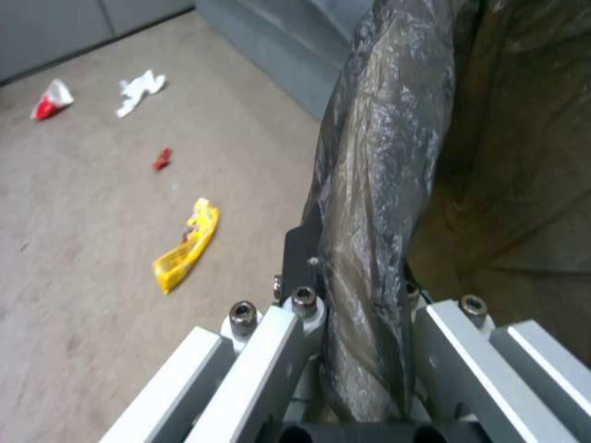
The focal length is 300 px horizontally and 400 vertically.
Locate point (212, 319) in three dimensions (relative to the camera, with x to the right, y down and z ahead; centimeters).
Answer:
(-15.9, 12.9, 57.9)

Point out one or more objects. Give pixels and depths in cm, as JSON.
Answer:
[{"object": "white tissue", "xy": [140, 91], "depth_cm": 109.0}, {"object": "red-white wrapper", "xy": [52, 100], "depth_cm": 108.3}, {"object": "yellow wrapper", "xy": [186, 245], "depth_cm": 64.6}, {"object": "small red scrap", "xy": [162, 159], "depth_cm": 86.7}]

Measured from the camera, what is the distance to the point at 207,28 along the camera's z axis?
138.6cm

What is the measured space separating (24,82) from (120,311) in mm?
1185

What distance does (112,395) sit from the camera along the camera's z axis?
0.51 meters

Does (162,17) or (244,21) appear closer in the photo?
(244,21)

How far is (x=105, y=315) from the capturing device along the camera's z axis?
1.999 feet

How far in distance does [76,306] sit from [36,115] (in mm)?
758

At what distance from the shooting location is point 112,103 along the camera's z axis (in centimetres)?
109.1

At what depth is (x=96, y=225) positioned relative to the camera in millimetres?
758

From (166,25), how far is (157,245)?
1.13m

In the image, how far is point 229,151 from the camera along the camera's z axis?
2.839 feet

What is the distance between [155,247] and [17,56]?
1150 mm

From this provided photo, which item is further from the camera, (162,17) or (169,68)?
(162,17)

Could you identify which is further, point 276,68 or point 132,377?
point 276,68

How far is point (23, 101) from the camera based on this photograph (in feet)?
3.84

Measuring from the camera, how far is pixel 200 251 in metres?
0.66

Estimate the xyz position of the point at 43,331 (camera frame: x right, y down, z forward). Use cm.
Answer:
(-50.6, 15.3, 60.8)
